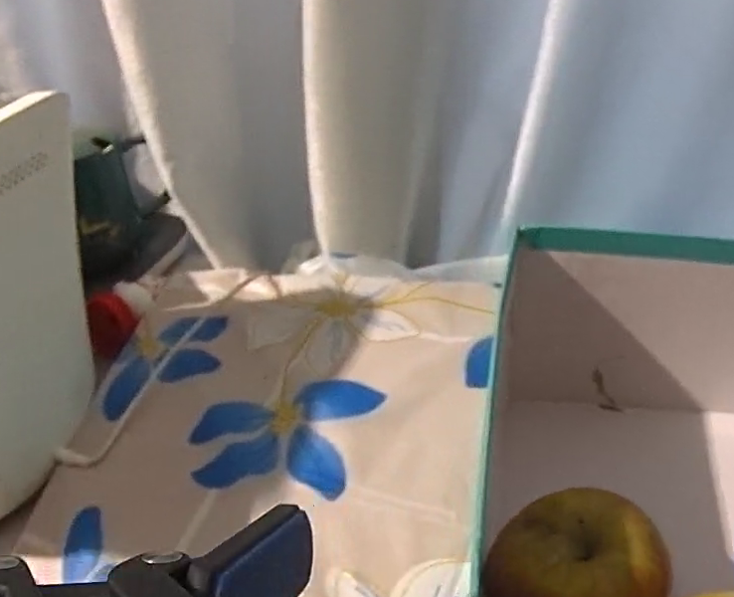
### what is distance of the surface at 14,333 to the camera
~35.1 centimetres.

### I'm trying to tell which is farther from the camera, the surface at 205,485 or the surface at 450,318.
The surface at 450,318.

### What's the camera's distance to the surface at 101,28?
~49.9 centimetres.

